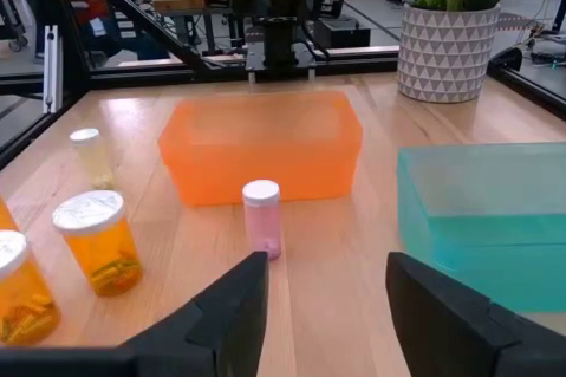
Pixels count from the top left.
- Sliding the teal bin at (539, 220) straight sideways out of the frame, which way is the shorter trip, left or right? Format: JSON
- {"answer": "right"}
- Want the teal bin at (539, 220) farther from the image centre? Push it from which side, left or right? Format: JSON
- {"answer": "left"}
